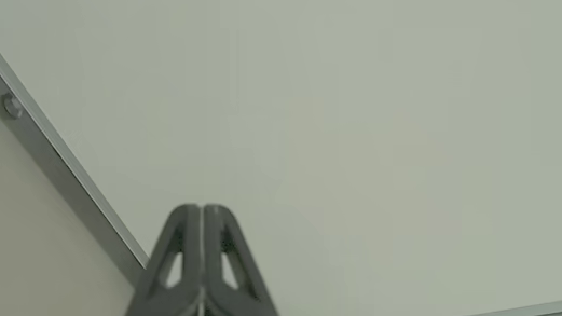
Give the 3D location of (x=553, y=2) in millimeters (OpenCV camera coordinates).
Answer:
(256, -147, 552)

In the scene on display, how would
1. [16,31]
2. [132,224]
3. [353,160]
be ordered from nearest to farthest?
[16,31], [353,160], [132,224]

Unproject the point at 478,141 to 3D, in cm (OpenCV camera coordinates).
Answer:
(22.5, -1.8, 65.2)

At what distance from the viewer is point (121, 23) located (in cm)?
57.6

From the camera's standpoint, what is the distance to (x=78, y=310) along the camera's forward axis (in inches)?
28.37

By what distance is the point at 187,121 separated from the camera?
2.129 feet

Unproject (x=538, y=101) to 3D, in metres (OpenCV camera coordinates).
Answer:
(0.273, -0.059, 0.617)

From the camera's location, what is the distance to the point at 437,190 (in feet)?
2.29

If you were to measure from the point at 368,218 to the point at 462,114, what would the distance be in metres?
0.18

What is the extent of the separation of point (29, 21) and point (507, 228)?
64.9cm

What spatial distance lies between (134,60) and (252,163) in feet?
0.65

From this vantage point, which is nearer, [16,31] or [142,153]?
[16,31]

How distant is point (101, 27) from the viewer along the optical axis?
1.901 feet

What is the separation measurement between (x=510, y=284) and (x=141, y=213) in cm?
53.6

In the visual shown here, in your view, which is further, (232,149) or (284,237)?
(284,237)

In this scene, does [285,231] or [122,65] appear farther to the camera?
[285,231]

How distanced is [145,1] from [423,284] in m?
0.56

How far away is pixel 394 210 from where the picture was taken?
0.72m

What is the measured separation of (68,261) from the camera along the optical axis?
0.73m

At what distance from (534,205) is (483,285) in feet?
0.52

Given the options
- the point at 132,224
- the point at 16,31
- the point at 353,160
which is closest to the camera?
the point at 16,31

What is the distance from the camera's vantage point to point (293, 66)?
604 millimetres

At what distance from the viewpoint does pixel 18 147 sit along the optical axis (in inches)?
27.49
